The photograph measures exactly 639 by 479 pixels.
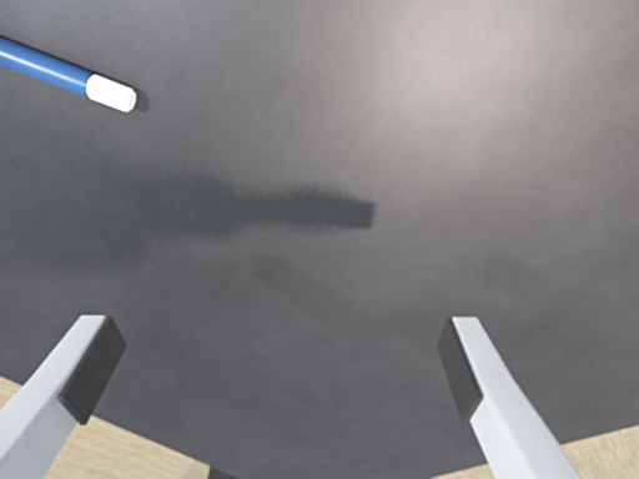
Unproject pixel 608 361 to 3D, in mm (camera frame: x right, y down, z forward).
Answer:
(197, 83, 231)

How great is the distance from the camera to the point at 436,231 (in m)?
0.165

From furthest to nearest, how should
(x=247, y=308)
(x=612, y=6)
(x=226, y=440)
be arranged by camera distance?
1. (x=226, y=440)
2. (x=247, y=308)
3. (x=612, y=6)

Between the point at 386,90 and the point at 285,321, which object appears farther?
the point at 285,321

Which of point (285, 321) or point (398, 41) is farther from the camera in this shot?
point (285, 321)

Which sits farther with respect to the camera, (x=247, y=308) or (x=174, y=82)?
(x=247, y=308)

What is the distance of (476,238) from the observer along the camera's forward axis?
16.8 centimetres

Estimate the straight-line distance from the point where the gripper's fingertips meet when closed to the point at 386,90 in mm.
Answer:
94

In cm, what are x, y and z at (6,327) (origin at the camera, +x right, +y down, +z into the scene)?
(-18.7, 5.3, 20.4)

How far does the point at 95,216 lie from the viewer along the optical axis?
0.517 ft

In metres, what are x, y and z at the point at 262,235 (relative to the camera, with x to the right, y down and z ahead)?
(-0.028, -0.002, 0.165)

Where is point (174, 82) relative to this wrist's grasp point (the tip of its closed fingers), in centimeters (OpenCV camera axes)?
(-4.1, -8.6, 1.5)

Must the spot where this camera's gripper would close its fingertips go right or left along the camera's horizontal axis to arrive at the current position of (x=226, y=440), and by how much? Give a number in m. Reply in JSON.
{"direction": "left", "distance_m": 0.069}

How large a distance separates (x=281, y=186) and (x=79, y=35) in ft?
0.282

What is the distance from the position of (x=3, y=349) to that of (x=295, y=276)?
19.8 centimetres

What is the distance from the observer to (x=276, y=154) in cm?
14.0

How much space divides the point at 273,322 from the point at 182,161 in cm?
10.7

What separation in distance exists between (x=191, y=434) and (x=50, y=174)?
0.242 m

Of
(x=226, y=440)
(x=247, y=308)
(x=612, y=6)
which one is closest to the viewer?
(x=612, y=6)

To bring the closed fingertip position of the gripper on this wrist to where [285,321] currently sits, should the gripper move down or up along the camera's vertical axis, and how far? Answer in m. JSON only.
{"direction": "down", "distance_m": 0.019}

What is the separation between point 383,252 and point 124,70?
5.21 inches

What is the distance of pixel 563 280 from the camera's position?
18.5cm

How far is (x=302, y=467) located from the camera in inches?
13.11

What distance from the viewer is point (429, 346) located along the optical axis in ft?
0.719

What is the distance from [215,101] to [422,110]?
0.079m

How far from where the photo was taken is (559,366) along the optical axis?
0.769 feet

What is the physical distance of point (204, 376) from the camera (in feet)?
0.777
